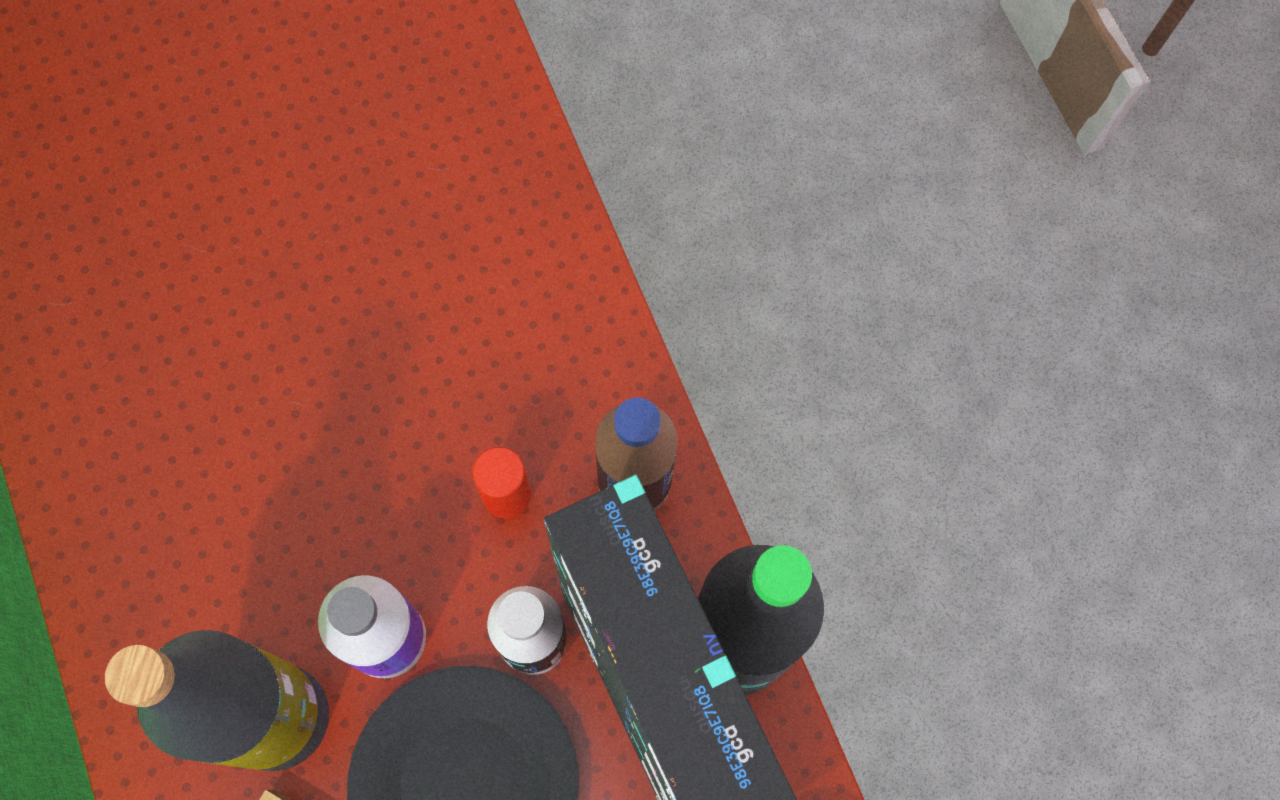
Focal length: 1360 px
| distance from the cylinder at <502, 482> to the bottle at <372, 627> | 14.2 cm |
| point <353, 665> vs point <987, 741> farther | point <987, 741> |
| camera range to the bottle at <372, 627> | 88.2 cm |
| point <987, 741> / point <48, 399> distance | 136.6 cm |
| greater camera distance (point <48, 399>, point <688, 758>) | point <48, 399> |
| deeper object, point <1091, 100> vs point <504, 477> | point <1091, 100> |
